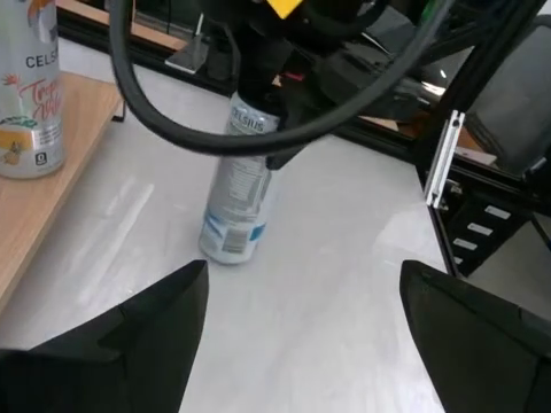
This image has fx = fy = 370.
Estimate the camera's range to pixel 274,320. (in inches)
12.4 in

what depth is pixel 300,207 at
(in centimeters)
44.3 cm

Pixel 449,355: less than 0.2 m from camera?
yes

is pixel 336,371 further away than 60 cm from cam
no

